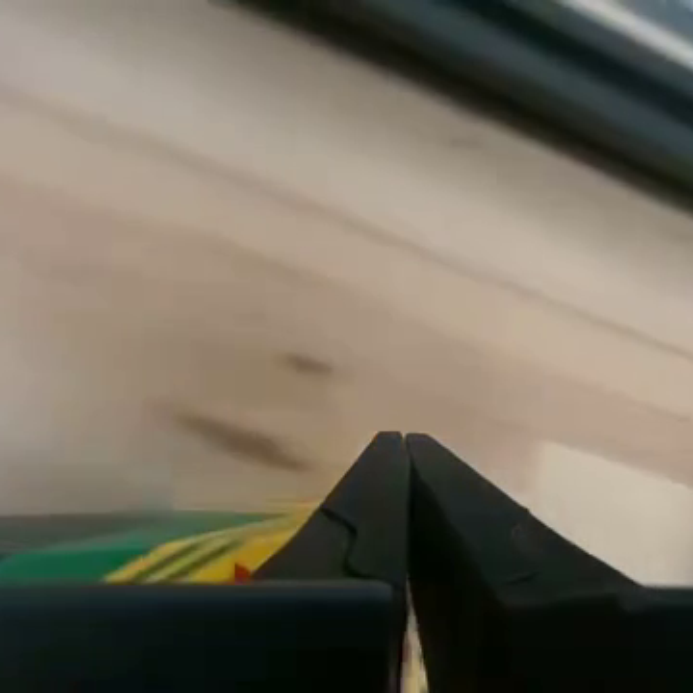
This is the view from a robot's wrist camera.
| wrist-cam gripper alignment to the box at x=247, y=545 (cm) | left: 2.7, then down: 0.6 |
